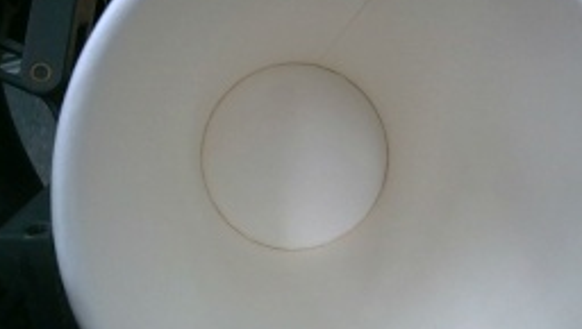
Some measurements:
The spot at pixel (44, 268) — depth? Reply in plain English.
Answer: From where the picture was taken, the spot at pixel (44, 268) is about 6.2 cm away.
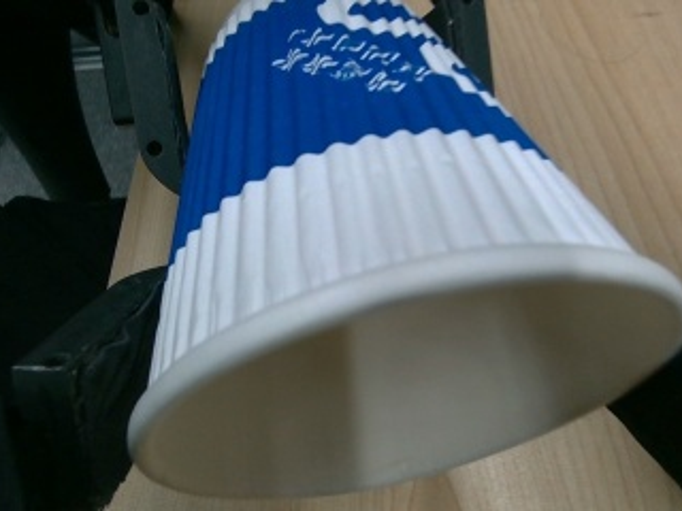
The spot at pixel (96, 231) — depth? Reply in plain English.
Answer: From where the picture was taken, the spot at pixel (96, 231) is about 29.8 cm away.
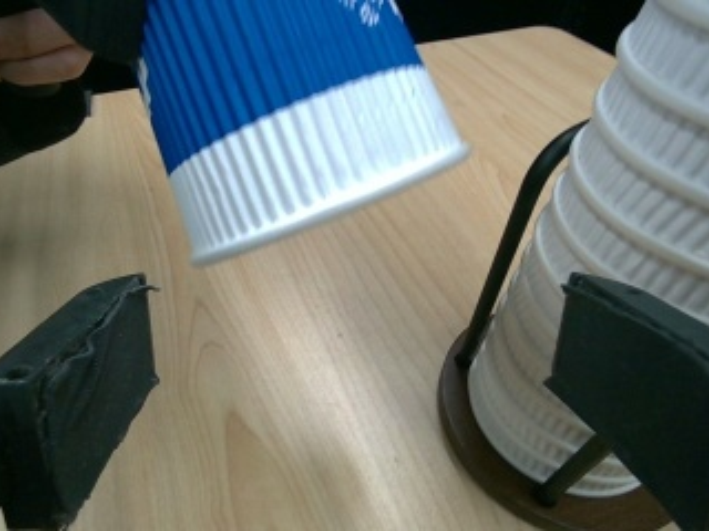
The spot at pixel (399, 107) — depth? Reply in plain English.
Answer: From where the picture was taken, the spot at pixel (399, 107) is about 10.2 cm away.
